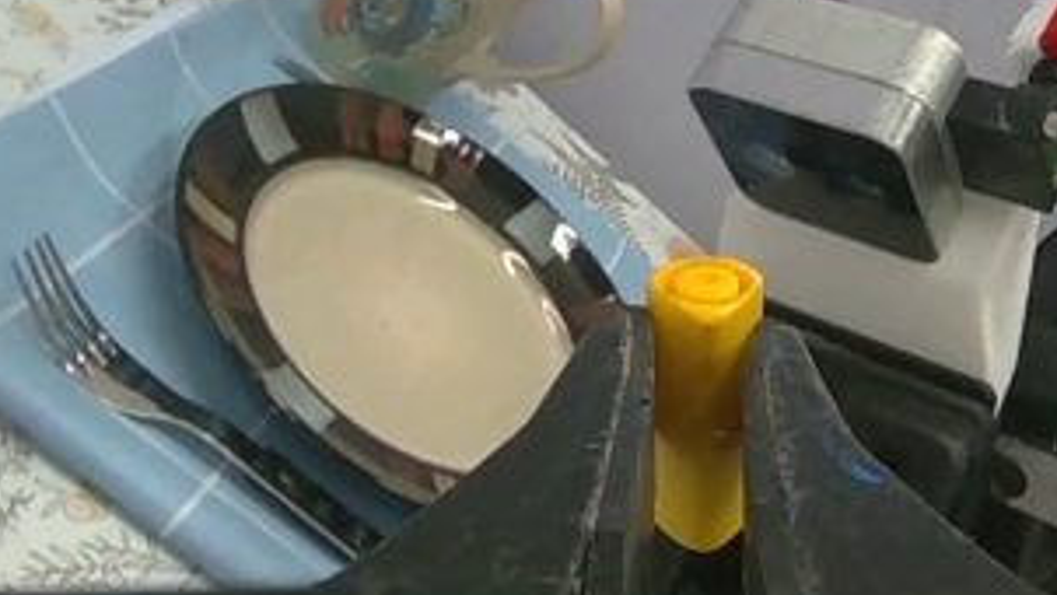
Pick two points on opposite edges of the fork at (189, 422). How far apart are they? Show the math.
Real size ≈ 13.3 cm
Edge pixels: (15, 266), (319, 540)
Size in the image = sqrt((319 - 15)^2 + (540 - 266)^2) = 409 px
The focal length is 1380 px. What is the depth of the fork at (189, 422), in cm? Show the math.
Depth = focal length * real size / size in the image = 1380 * 13.3 / 409 = 44.9 cm
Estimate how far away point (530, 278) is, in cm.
61.9
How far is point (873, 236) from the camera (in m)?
0.235
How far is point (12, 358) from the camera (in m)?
0.413
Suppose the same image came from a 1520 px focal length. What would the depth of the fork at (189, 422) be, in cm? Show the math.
Depth = focal length * real size / size in the image = 1520 * 13.3 / 409 = 49.4 cm
